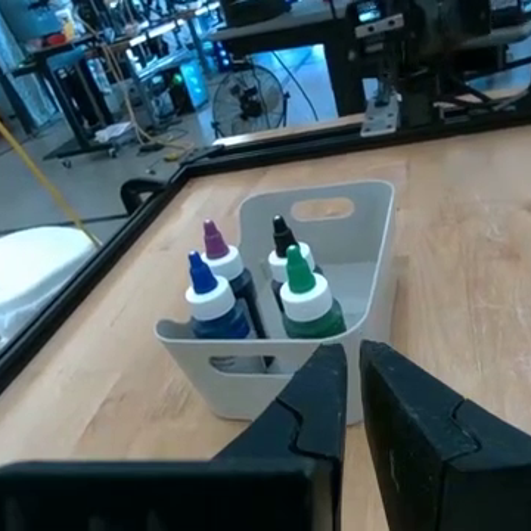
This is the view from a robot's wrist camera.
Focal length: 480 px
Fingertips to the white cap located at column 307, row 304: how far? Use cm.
15.2 centimetres
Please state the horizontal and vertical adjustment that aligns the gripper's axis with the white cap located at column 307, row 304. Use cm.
left 0.8 centimetres, down 5.1 centimetres
